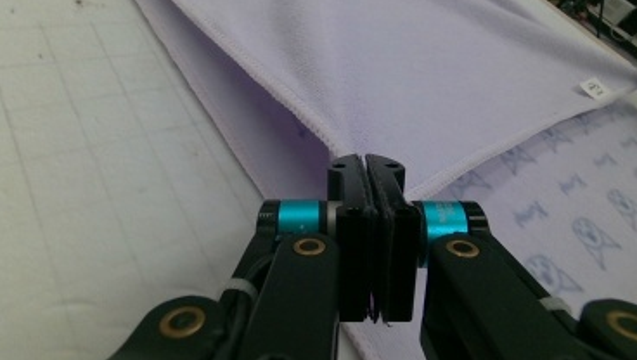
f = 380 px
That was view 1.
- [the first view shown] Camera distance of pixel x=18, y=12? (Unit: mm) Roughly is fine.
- 163 millimeters.
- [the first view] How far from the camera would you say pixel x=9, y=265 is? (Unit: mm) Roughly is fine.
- About 107 millimeters.
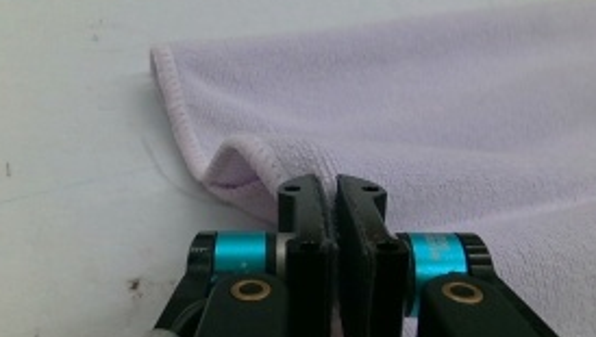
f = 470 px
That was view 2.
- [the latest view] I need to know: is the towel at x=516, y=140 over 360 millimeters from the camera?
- no
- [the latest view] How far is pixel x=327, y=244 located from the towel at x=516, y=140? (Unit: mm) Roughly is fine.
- Estimated: 145 millimeters.
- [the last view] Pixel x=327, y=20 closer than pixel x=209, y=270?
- no
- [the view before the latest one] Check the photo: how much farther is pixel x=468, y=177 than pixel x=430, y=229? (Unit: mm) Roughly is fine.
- by 118 millimeters
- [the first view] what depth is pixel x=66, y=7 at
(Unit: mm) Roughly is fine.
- About 175 millimeters.
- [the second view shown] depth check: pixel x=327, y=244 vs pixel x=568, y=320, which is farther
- I think pixel x=568, y=320.
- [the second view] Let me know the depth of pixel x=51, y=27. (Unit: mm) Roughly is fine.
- Pixel x=51, y=27 sits about 189 millimeters away.
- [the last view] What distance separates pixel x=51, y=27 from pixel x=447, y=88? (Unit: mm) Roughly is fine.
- Best guess: 166 millimeters.
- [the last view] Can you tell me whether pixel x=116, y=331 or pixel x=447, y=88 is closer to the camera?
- I'd say pixel x=116, y=331.
